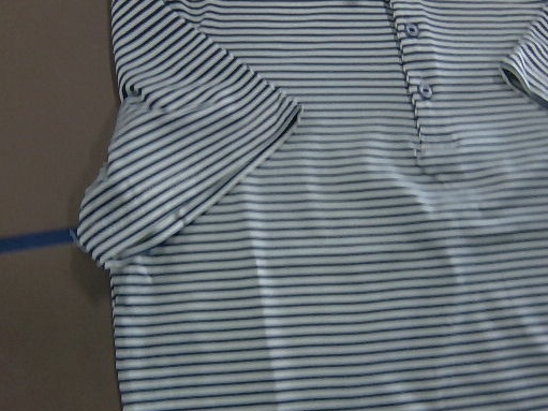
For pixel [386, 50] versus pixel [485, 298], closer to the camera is pixel [485, 298].
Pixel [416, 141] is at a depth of 13.8 inches.
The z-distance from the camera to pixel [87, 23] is 13.9 inches.
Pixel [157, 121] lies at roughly 12.8 inches from the camera.
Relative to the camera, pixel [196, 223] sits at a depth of 12.5 inches.
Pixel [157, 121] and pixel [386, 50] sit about 6.9 inches from each other.
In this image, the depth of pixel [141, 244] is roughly 12.0 inches.
